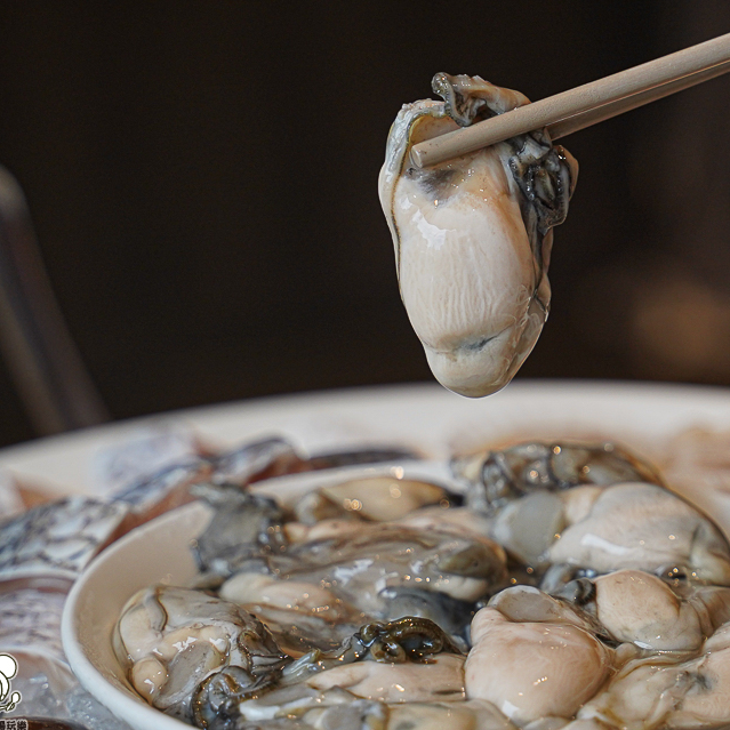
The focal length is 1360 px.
How long is the large oyster held by chopstick near <473, 235> from one end to the other (centimetres)? Answer in JSON.
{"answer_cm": 6.2}

How far does the camera sit from the large oyster held by chopstick near <473, 235> (centimetres)? Answer in JSON.
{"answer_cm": 25.7}

How far should the jaws open to grab the large oyster held by chopstick near <473, 235> (centimetres)? Answer in JSON.
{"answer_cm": 3.3}

